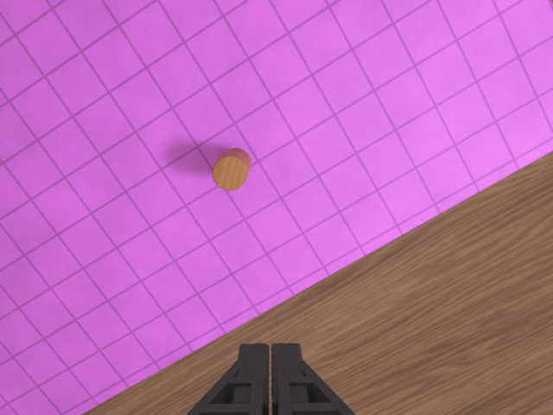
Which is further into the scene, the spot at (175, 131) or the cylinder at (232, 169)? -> The spot at (175, 131) is the farther one.
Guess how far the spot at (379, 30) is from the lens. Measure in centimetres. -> Depth: 41.8 centimeters.
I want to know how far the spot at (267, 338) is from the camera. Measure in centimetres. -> About 146.1 centimeters.
